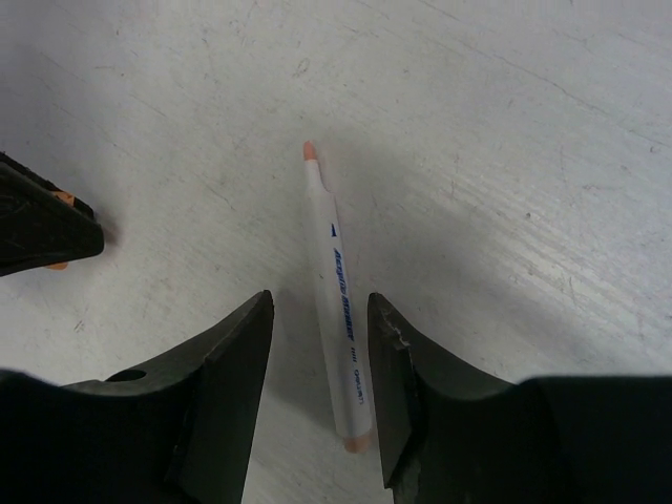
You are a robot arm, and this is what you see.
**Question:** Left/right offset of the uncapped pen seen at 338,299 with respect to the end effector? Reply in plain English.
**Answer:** 7 millimeters to the right, approximately.

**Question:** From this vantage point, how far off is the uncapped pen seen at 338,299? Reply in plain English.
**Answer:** It's roughly 152 millimeters from the lens.

